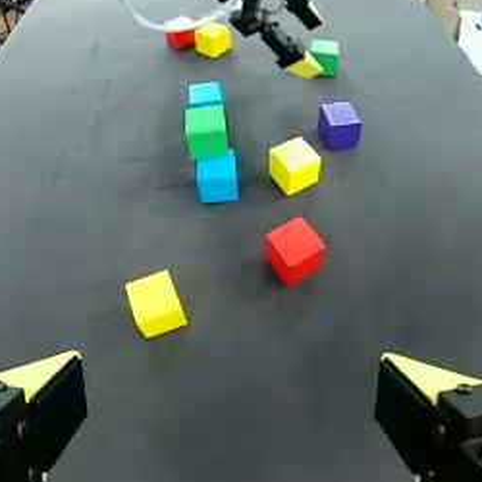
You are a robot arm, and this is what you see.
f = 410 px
[request] Does the yellow cube near (153,294) measure less than 20 millimeters from side to side?
[reply] no
[request] What is the distance between the camera and the green cube near (207,120)? A rough figure will do.
[reply] 306 millimeters
[request] Ranking the purple cube near (336,120) and the red cube near (294,245) by distance from the camera, which comes out farther?
[reply] the purple cube
